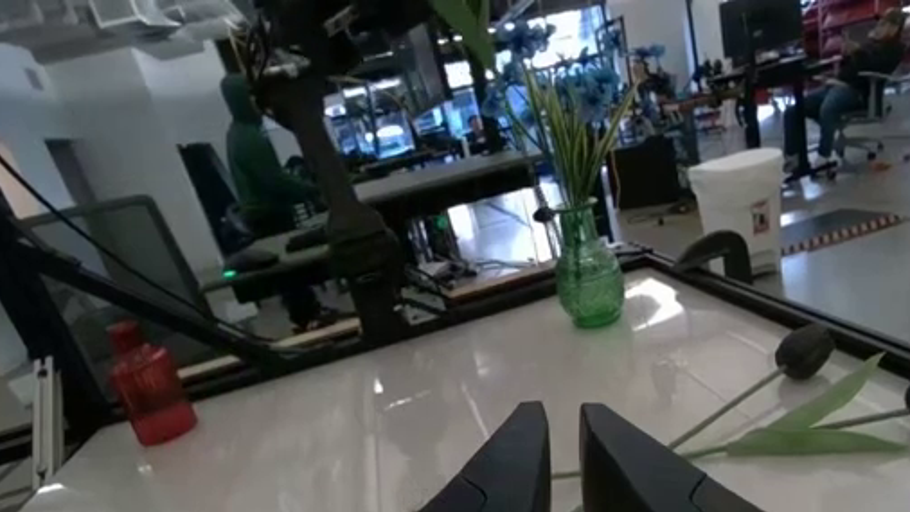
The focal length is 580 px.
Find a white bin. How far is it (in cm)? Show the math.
Position in the image: (734, 182)
Edge pixels: (700, 211), (781, 211)
Size in pixels = 781 − 700 = 81 px
True size ≈ 41.2 cm
Distance = focal length × true size ÷ size in pixels = 580 × 41.2 ÷ 81 = 295.0 cm
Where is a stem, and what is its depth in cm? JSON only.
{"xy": [731, 405], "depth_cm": 43.0}
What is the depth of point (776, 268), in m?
3.177
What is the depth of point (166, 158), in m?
5.290
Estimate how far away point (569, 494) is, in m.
0.378
